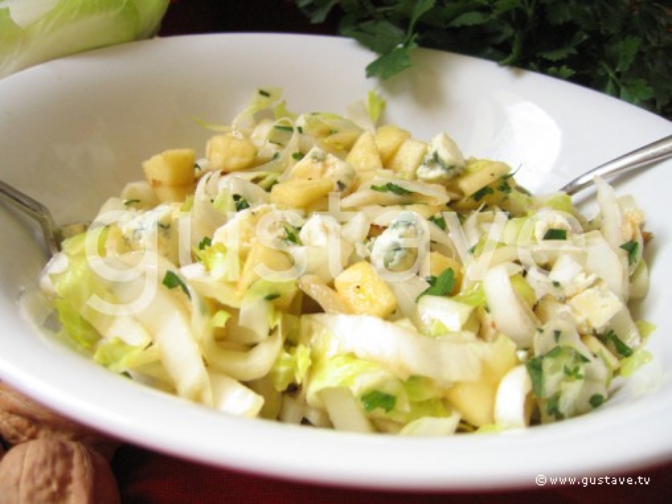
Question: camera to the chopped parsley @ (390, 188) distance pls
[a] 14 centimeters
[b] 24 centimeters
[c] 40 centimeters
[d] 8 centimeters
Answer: c

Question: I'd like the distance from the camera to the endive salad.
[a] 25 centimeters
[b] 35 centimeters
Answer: b

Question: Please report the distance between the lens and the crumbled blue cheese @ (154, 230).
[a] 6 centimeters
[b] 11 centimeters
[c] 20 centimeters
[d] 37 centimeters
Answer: d

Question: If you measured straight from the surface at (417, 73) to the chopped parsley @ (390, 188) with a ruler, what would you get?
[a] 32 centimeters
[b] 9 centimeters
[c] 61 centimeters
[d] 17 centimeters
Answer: b

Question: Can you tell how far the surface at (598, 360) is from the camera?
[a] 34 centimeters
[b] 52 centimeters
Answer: a

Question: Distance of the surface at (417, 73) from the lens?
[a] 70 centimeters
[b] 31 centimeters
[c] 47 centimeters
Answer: c

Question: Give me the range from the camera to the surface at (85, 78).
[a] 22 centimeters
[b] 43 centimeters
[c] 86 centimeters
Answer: b

